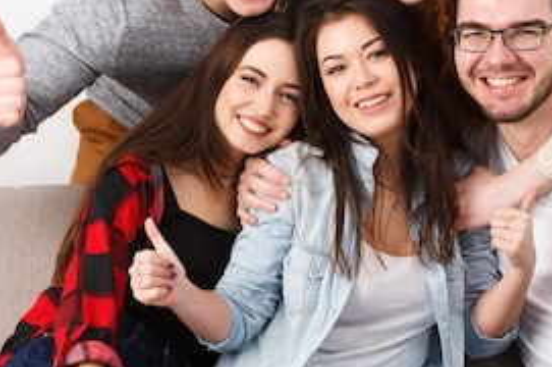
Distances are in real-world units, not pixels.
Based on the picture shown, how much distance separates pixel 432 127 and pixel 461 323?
32cm

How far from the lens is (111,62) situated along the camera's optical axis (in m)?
2.69

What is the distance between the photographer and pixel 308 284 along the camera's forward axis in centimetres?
242

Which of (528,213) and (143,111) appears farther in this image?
(143,111)

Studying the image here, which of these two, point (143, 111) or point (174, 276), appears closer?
point (174, 276)

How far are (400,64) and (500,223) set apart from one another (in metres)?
0.29

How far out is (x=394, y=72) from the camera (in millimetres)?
2421

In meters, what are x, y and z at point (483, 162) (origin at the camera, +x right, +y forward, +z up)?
(0.35, 2.63, 0.04)

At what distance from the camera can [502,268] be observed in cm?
257

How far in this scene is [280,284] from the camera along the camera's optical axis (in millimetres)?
2473

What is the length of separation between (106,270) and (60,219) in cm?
53

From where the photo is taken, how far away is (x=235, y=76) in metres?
2.49

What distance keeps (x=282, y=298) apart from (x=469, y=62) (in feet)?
1.58

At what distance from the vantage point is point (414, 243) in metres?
2.47

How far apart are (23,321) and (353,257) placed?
0.55 metres

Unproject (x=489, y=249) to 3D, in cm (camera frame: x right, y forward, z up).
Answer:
(35, 255, -11)

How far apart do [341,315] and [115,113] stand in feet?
2.29

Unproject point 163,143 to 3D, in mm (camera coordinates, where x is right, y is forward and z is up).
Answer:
(-181, 2525, 64)

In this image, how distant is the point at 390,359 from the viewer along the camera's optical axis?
2478 mm

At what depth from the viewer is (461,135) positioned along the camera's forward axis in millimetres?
2594

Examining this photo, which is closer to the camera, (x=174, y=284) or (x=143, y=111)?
(x=174, y=284)
